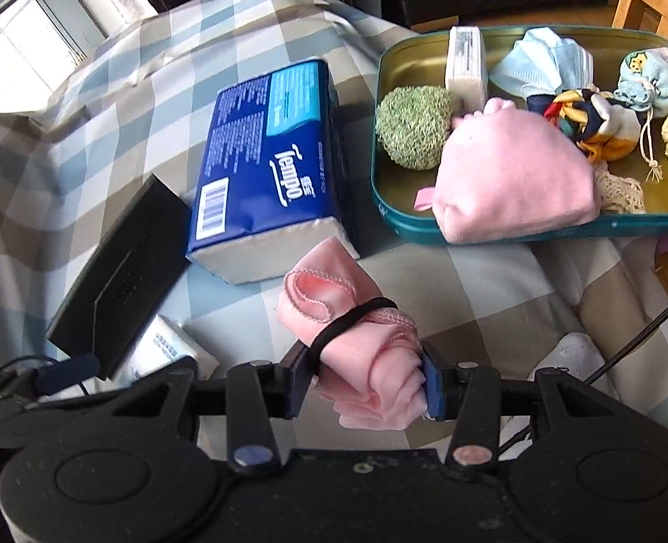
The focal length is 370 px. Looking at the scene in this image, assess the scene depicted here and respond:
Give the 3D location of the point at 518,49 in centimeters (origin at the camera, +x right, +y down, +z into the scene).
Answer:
(15.0, -18.5, 24.3)

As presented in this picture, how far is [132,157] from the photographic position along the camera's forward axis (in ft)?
1.26

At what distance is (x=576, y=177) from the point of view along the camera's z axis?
0.14m

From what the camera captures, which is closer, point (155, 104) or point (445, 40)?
point (445, 40)

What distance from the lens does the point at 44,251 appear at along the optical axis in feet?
1.21

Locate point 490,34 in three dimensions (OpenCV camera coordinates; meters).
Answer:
(0.136, -0.212, 0.263)

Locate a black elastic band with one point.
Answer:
[351, 323]

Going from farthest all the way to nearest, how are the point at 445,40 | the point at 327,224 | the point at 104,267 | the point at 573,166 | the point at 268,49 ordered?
the point at 268,49 > the point at 445,40 > the point at 104,267 > the point at 327,224 > the point at 573,166

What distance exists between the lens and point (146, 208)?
0.849ft

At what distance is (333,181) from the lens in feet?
0.68

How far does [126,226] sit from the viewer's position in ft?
0.83

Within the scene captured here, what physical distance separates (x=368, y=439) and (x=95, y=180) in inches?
17.23

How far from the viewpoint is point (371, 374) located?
11.7 cm

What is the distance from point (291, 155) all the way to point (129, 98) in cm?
37.2

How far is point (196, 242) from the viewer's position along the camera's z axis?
0.21 m

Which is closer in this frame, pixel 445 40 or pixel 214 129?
pixel 214 129

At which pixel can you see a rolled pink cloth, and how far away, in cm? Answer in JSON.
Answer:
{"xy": [356, 348], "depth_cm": 11.9}

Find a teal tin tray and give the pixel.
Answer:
(556,228)

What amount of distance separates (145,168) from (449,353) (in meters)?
0.35

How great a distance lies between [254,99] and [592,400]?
272 mm
